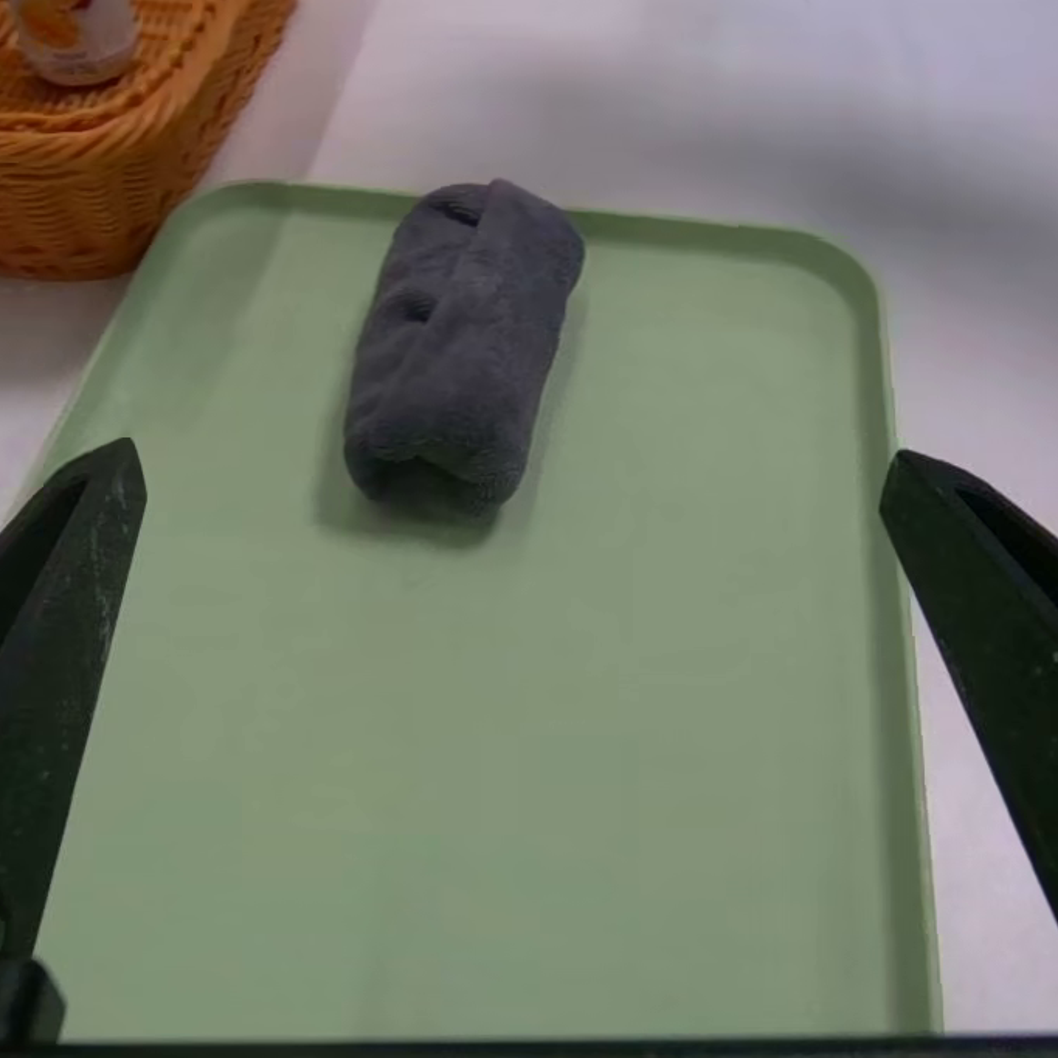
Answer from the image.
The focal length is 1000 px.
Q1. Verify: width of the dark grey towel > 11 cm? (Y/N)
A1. N

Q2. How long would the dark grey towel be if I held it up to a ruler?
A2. It's 11.2 cm long.

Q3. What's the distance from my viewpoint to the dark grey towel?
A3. Its depth is about 30.4 cm.

